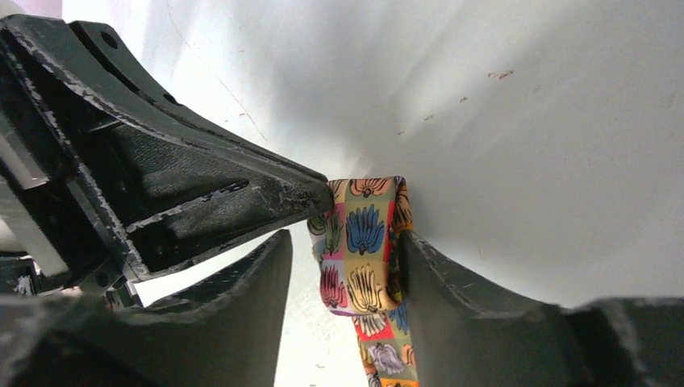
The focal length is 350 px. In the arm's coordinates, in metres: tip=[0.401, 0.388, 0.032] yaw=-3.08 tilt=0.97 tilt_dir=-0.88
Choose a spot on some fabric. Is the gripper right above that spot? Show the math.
Fabric: at (355, 231)
Where the gripper would land: (343, 235)
Error right in the image ≈ 0.011 m
Error up in the image ≈ 0.004 m
Image right, in the arm's axes = (cos(yaw), sin(yaw)) = (cos(-3.08), sin(-3.08)) = (-0.998, -0.062)
Image up, in the arm's axes = (-sin(yaw), cos(yaw)) = (0.062, -0.998)
Move = error right × image right + error up × image up = 0.011 × (-0.998, -0.062) + 0.004 × (0.062, -0.998) = (-0.011, -0.005) m
Goal = tip + move = (0.401, 0.388) + (-0.011, -0.005) = (0.390, 0.383) m
Distance to move = √((-0.011)² + (-0.005)²) = 0.012 m
Lined up (within 0.02 m)? 0.012 < 0.02, so yes
